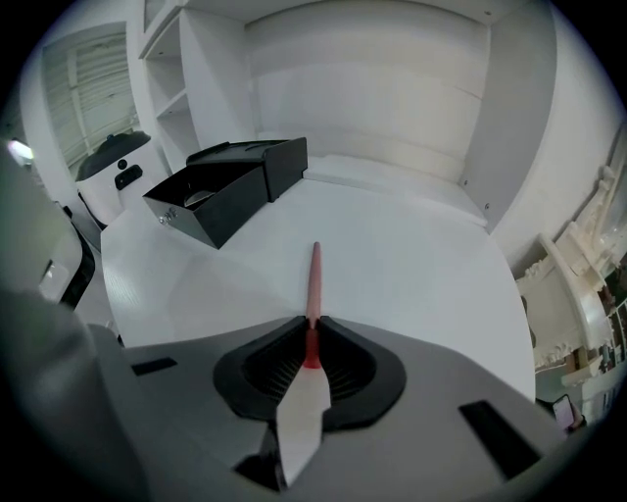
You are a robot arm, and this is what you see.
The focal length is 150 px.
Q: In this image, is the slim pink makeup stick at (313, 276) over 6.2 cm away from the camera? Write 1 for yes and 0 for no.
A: 1
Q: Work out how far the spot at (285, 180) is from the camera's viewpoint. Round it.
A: Roughly 24 cm.
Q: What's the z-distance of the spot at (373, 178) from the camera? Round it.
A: Roughly 28 cm.
